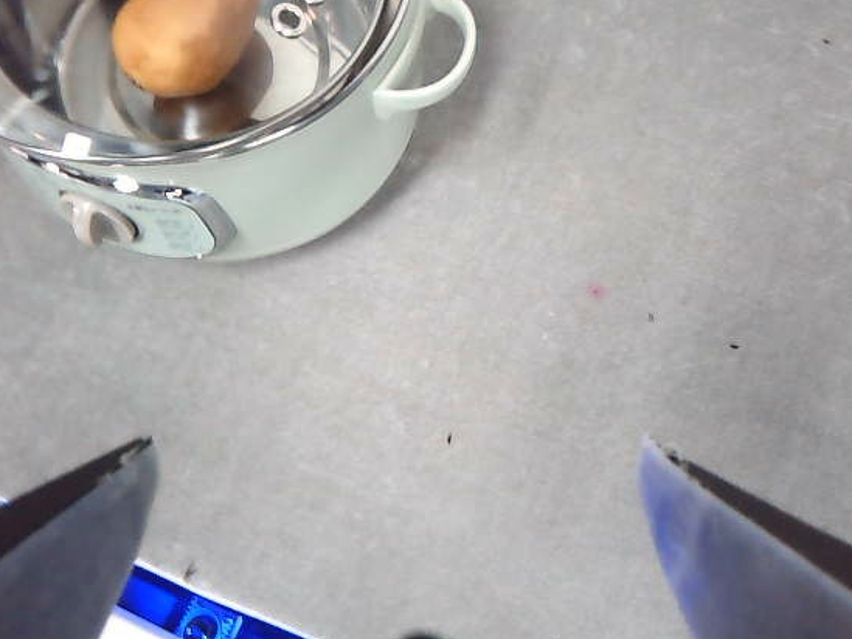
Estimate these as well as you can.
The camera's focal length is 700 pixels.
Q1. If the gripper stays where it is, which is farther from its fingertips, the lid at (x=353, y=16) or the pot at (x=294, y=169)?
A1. The lid

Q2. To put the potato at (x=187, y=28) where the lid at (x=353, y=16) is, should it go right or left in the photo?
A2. Right

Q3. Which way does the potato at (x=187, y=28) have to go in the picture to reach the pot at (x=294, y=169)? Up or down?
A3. Down

